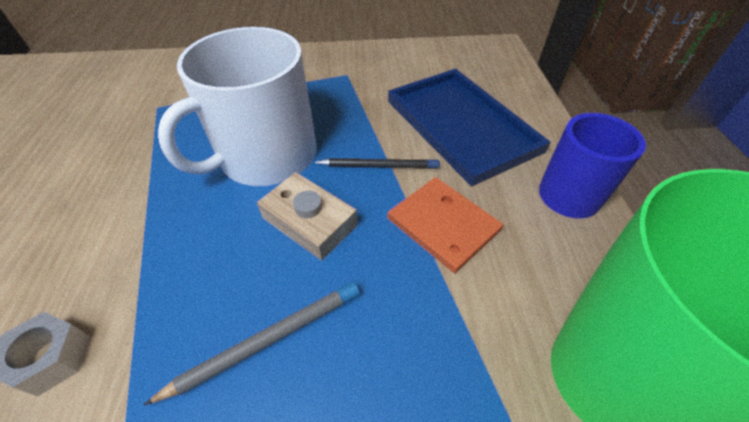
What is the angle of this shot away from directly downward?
39°
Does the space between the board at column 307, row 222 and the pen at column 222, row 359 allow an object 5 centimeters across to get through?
no
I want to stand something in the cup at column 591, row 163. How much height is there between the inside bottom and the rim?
6 centimeters
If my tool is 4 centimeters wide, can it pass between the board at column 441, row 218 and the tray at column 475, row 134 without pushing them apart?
no
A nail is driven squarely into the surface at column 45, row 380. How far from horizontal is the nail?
0°
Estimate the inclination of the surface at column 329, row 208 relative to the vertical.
90°
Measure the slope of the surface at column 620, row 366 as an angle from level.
85°
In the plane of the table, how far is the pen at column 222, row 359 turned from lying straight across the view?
31°
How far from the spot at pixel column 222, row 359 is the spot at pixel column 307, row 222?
10 centimeters
